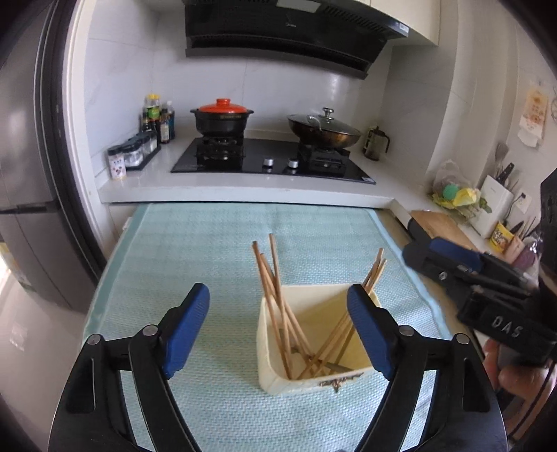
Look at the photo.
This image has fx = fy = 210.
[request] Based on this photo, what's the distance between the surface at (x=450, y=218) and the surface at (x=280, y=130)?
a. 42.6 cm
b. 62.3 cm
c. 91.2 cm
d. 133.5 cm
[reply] c
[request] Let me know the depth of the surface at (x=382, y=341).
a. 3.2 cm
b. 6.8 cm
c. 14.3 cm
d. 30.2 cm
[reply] b
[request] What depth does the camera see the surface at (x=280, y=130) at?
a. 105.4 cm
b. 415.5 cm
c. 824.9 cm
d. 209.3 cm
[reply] a
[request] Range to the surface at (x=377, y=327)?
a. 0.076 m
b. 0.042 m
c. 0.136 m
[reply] a
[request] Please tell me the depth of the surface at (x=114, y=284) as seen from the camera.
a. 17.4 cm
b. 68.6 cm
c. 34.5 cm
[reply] c
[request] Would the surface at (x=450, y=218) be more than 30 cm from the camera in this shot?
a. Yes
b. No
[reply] a
